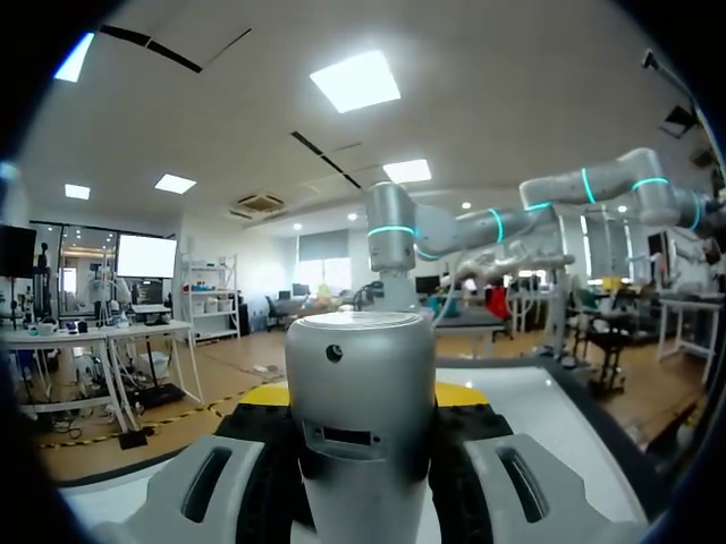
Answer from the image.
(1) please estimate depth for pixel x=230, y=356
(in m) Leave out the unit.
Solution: 3.03
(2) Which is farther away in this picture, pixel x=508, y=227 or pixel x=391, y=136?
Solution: pixel x=391, y=136
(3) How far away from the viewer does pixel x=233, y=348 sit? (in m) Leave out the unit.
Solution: 3.51
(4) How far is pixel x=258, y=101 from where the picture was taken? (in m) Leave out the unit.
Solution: 1.52
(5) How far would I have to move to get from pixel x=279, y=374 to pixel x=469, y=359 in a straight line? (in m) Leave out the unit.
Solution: 2.47
